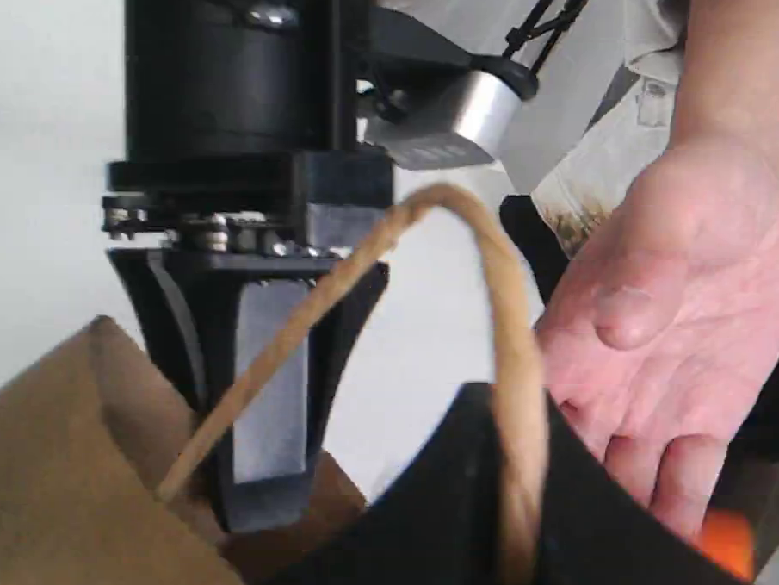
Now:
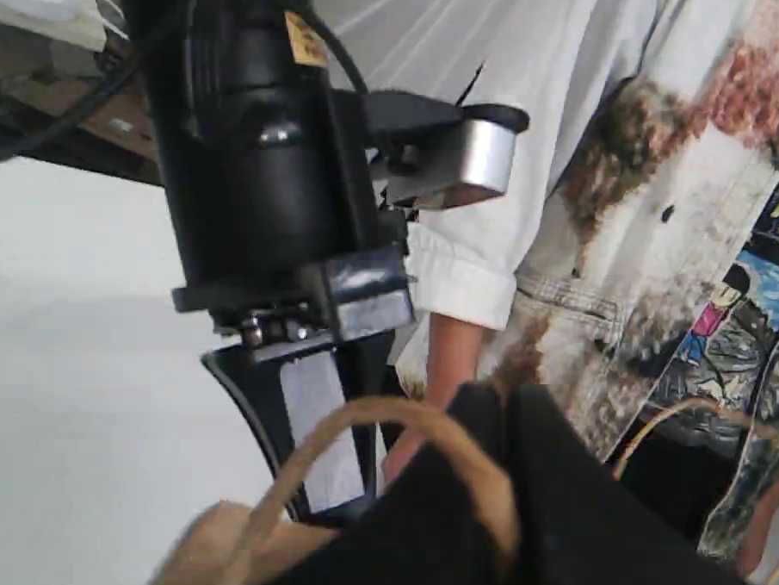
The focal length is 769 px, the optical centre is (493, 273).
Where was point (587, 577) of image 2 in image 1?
on the gripper
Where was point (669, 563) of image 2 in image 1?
on the gripper
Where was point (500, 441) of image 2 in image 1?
on the gripper
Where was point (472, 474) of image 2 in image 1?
on the gripper
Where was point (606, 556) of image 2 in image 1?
on the gripper
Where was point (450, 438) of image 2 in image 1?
on the gripper
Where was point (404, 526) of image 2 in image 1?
on the gripper
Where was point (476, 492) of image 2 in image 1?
on the gripper
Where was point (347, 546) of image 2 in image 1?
on the gripper
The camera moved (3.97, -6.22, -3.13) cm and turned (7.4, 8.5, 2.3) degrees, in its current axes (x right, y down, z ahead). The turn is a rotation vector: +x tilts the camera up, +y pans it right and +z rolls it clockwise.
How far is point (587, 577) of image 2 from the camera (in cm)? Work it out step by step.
Match in image 1: it moves with the camera, so can't triangulate
Estimated depth ~ 6.5 cm
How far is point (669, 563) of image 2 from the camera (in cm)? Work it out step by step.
Match in image 1: it moves with the camera, so can't triangulate
Estimated depth ~ 6.8 cm
